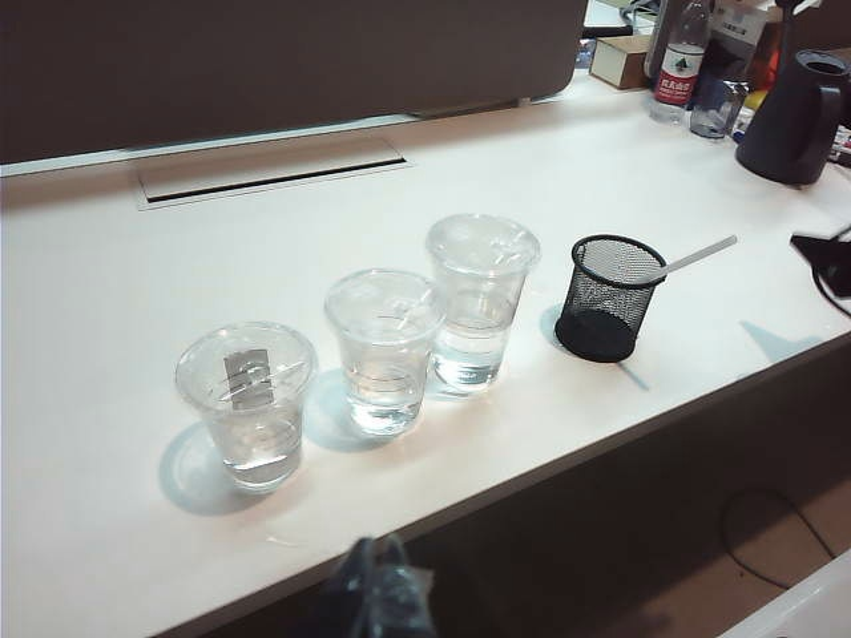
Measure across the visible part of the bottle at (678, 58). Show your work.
True size ≈ 6.3 cm
Opposite edges: (665, 55), (700, 65)
Apparent size = sqrt((700 - 665)^2 + (65 - 55)^2) = 36 px
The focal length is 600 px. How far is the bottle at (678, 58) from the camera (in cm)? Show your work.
Distance = focal length * true size / apparent size = 600 * 6.3 / 36 = 105.0 cm
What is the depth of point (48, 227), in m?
0.73
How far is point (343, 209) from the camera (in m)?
0.82
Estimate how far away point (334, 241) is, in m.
0.76
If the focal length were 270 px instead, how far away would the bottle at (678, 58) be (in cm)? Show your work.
Distance = focal length * true size / apparent size = 270 * 6.3 / 36 = 47.2 cm
